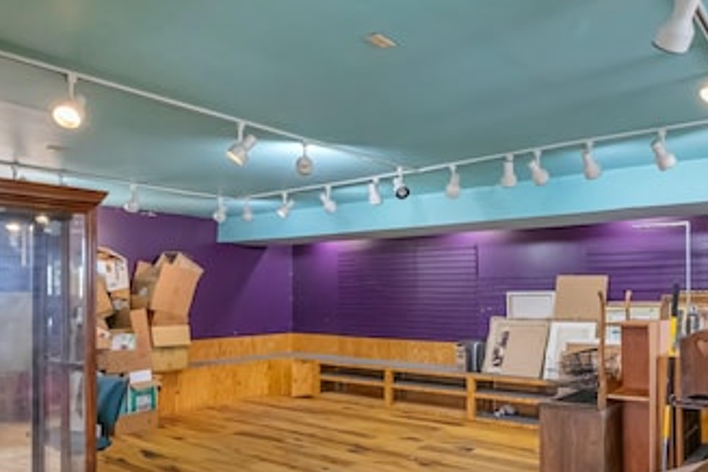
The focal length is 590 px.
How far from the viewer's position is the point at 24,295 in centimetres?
377

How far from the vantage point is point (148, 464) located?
5.16 meters

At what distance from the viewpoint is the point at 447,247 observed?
7.17m

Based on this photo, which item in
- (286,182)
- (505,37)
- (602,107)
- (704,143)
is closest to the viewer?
(505,37)

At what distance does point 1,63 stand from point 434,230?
4392mm

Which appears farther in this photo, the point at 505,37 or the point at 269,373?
the point at 269,373

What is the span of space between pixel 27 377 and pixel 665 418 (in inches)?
156

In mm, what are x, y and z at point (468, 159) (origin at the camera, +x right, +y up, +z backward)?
(948, 603, -4788)

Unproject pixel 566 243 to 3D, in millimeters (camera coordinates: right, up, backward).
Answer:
(2305, -87, -6166)

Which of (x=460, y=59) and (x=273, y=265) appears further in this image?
(x=273, y=265)

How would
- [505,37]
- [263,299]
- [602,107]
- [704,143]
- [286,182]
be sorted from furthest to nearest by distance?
[263,299]
[286,182]
[704,143]
[602,107]
[505,37]

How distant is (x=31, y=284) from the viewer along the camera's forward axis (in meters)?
3.78

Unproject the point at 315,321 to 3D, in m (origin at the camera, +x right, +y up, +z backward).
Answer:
(-0.51, -1.27, -8.71)

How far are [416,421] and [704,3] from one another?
16.9 feet

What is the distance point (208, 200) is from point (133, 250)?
1252 millimetres

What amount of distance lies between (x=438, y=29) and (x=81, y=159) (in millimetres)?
3606

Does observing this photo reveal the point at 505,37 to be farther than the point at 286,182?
No

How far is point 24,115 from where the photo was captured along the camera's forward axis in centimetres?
405

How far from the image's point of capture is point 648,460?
3492mm

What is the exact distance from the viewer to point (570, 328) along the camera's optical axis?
5927 mm

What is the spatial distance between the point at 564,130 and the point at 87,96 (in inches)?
113

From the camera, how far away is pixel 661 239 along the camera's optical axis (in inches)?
214

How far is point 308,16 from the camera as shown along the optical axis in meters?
2.54
